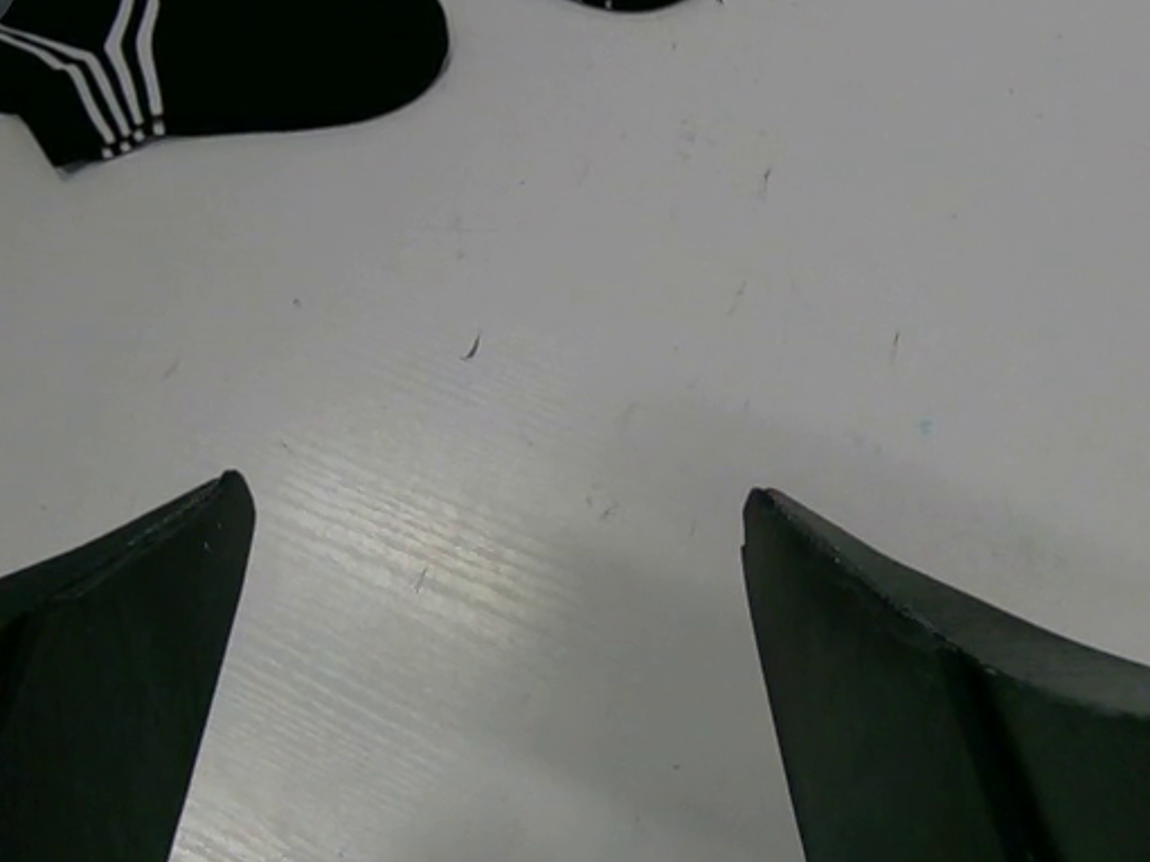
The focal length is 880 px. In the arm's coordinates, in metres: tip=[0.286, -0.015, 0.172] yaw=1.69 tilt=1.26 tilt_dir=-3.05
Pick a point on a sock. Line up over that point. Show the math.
Sock: pixel (111, 61)
Going straight down, the gripper lands at: (468, 625)
Error right in the picture ≈ -0.156 m
Error up in the picture ≈ 0.218 m
Picture right, in the arm's axes = (cos(yaw), sin(yaw)) = (cos(1.69), sin(1.69)) = (-0.119, 0.993)
Picture up, in the arm's axes = (-sin(yaw), cos(yaw)) = (-0.993, -0.119)
Move = error right × picture right + error up × picture up = -0.156 × (-0.119, 0.993) + 0.218 × (-0.993, -0.119) = (-0.198, -0.181) m
New position = tip + move = (0.286, -0.015) + (-0.198, -0.181) = (0.088, -0.196) m
Length of the move = √((-0.198)² + (-0.181)²) = 0.268 m
Already lined up (within 0.02 m)? 0.268 ≥ 0.02, so no
